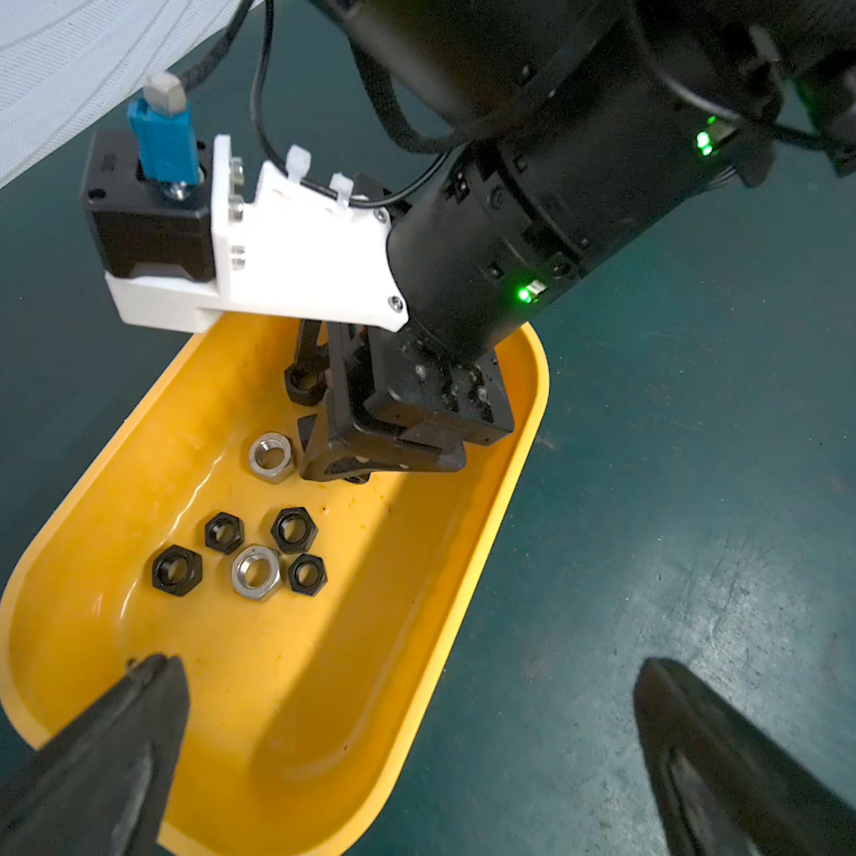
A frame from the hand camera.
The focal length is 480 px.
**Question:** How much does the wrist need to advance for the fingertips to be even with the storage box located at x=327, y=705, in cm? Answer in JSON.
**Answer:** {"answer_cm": 8.2}

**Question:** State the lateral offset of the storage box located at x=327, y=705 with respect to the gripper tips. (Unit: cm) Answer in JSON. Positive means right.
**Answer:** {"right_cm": -4.0}

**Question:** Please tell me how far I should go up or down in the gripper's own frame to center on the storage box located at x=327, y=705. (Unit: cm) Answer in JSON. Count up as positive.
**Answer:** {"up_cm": -12.9}

